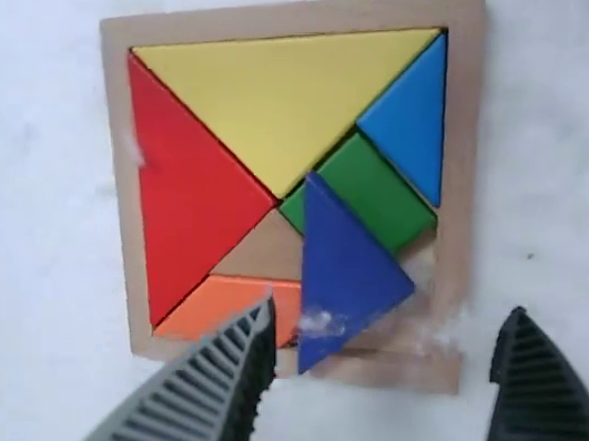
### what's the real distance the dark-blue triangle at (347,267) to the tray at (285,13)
Roughly 7.9cm.

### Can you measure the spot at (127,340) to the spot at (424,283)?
Close to 11.9cm.

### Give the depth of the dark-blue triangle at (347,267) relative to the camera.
Maybe 15.4cm.

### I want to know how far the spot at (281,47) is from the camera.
I'd estimate 15.4cm.

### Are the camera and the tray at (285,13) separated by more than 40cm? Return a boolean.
False

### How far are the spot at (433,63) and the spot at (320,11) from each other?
They're about 3.7cm apart.

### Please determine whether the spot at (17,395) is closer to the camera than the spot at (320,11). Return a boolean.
False

